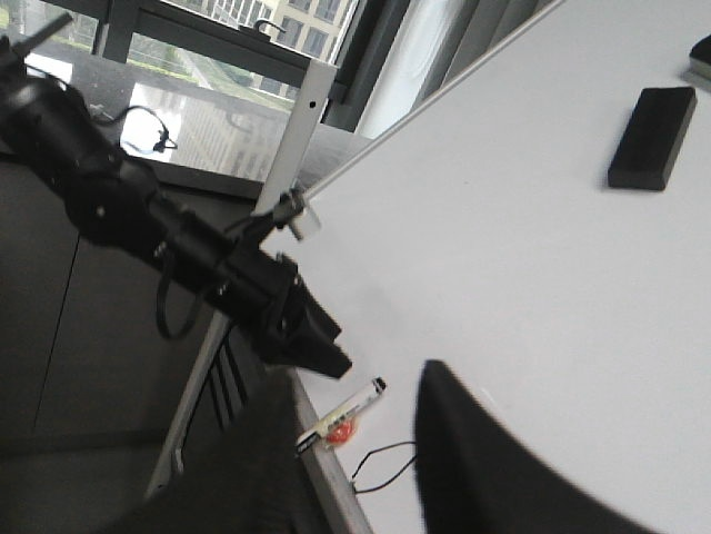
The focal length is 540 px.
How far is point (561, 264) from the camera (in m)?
0.521
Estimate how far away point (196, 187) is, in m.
1.035
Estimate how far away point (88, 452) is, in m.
1.382
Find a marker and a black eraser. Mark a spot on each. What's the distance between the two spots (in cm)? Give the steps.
Marker: at (346, 411), depth ≈ 52.9 cm
Black eraser: at (652, 136), depth ≈ 52.1 cm
Offset across the image ≈ 39.3 cm
Depth offset = 52.9 − 52.1 = 0.8 cm
Straight-line distance = √(offset across the image² + depth offset²) = √(39.3² + 0.8²) = 39.3 cm
